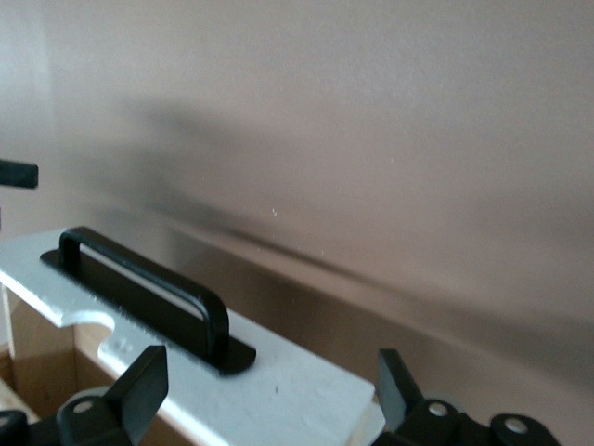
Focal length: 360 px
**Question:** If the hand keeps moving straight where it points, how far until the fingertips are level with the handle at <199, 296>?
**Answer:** 1.4 inches ahead.

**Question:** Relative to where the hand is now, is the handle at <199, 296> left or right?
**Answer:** Looks like left.

